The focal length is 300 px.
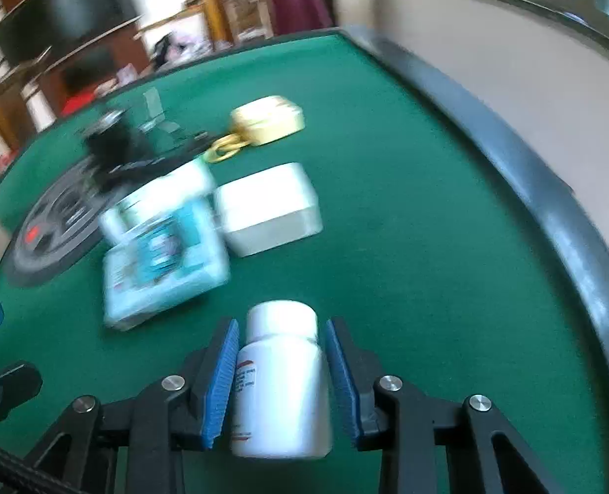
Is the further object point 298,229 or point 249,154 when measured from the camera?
point 249,154

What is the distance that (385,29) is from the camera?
1470mm

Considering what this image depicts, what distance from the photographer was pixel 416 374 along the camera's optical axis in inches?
4.86

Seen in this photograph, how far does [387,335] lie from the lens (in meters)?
0.138

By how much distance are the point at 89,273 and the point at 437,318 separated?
0.237 m

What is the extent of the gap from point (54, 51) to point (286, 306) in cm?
254.5

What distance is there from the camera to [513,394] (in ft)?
0.347

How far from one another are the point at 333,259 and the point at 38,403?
222 millimetres

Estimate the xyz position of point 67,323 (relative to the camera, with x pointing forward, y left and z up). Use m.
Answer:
(0.164, 0.167, -0.055)

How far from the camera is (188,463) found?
10.8 cm

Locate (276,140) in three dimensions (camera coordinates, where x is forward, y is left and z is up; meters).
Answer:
(0.257, 0.023, 0.094)

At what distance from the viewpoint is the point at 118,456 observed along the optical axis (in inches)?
4.11

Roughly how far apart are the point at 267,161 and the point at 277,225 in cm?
8.9

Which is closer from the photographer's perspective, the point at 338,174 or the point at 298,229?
the point at 298,229

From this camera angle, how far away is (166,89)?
43.3 cm

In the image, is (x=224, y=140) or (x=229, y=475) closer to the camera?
(x=229, y=475)

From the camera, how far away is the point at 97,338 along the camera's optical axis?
15.5 centimetres

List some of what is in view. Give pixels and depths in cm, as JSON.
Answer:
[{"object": "white pill bottle", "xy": [280, 385], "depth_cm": 9.1}]
